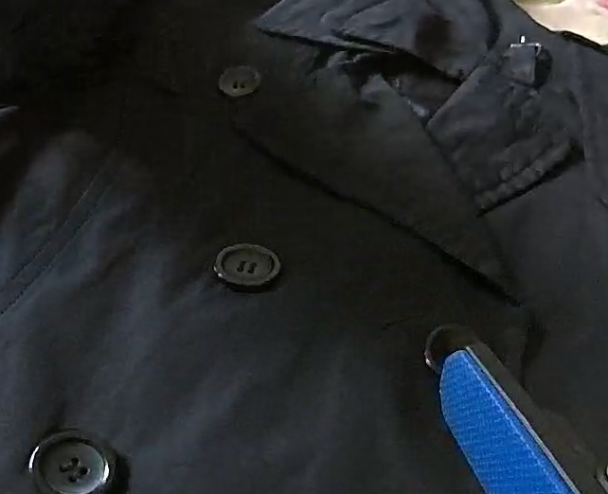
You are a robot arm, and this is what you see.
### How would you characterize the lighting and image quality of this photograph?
The image is rather dark and soft, with fine detail lost in the shadowed areas.

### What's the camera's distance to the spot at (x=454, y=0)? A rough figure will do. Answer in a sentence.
The z-distance from the camera to the spot at (x=454, y=0) is 42 centimeters.

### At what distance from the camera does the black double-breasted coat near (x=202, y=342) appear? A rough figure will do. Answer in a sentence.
From where the picture was taken, the black double-breasted coat near (x=202, y=342) is about 19 centimeters away.

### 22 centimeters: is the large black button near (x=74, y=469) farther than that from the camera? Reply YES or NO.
NO.

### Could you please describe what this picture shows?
The picture shows a close view of a black coat with a wide lapel and several round dark buttons, with a blue-padded gripper finger extending in from the lower right beside one of the buttons.

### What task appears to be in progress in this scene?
A gripper with a blue pad appears to be handling or reaching for a button on a dark coat.

